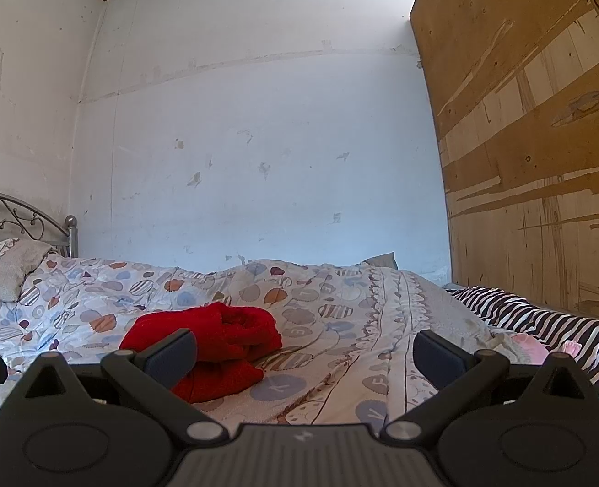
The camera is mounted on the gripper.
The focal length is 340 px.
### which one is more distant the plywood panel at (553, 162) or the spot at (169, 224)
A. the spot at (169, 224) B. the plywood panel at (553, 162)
A. the spot at (169, 224)

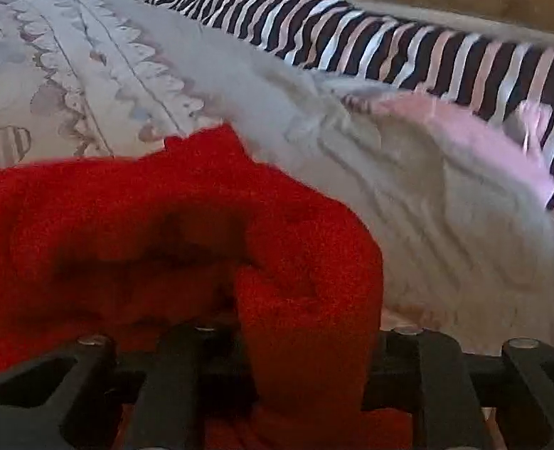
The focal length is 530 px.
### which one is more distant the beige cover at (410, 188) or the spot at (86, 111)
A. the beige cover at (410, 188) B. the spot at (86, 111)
B. the spot at (86, 111)

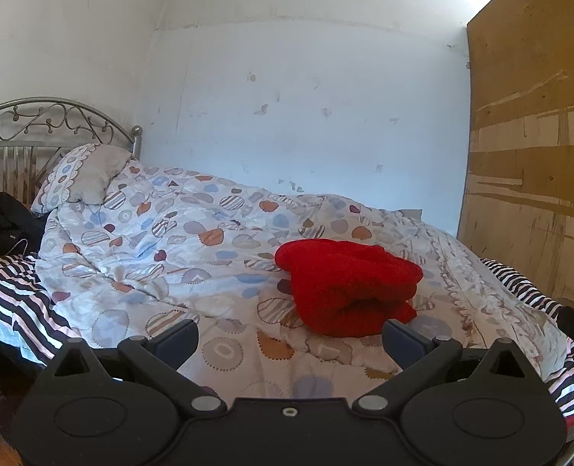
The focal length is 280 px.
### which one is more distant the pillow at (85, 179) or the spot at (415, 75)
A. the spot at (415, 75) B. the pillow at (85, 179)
A. the spot at (415, 75)

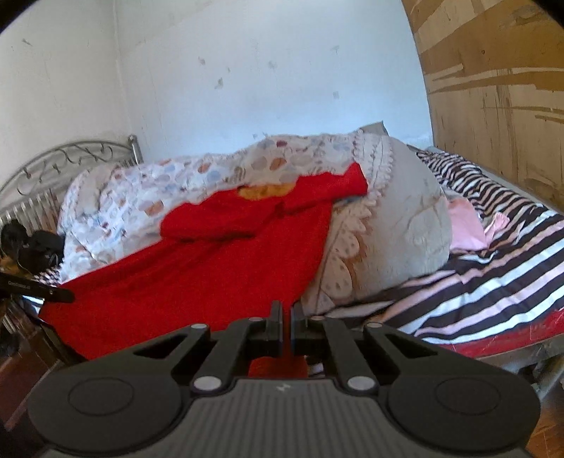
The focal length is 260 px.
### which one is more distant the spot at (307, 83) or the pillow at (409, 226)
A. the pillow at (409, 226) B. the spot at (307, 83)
B. the spot at (307, 83)

